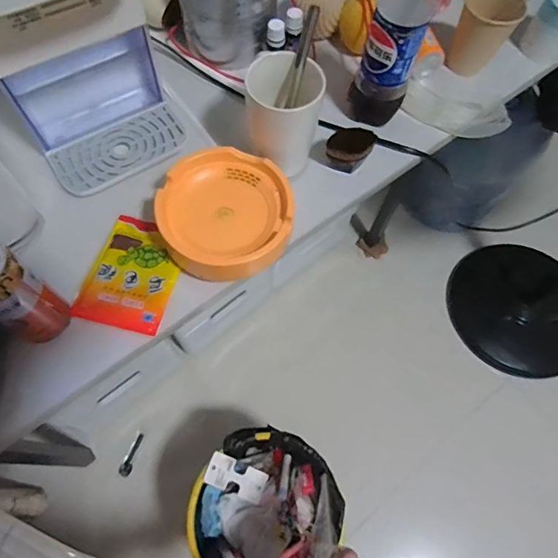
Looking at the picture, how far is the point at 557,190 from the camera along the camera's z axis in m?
1.158

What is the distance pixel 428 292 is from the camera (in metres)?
1.248

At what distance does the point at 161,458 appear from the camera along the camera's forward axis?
3.432 feet

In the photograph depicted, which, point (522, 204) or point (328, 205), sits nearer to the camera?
point (328, 205)

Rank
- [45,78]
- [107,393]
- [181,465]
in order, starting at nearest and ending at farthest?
[45,78] → [107,393] → [181,465]

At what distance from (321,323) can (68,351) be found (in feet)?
2.881

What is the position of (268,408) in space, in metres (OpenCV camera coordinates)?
(-0.028, 0.332, 1.149)

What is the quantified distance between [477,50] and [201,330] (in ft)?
2.540

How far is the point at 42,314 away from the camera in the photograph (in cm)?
40.3

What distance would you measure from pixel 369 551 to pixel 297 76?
166.5cm

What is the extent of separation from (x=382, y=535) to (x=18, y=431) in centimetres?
154.8

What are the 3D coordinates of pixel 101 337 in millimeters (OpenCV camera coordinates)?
(-172, 56, 432)

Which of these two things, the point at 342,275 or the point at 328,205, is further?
the point at 342,275

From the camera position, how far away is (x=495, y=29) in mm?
543

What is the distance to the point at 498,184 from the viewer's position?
1.067 metres

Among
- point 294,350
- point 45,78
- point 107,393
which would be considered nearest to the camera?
point 45,78

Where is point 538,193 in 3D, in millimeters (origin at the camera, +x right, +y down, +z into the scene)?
(693, -230, 1203)

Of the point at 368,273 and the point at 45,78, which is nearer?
the point at 45,78

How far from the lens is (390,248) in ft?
4.134

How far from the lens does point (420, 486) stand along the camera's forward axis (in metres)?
1.601

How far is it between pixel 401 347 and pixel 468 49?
2.816 ft

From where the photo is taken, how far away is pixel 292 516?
2.630 ft

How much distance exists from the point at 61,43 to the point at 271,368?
901mm
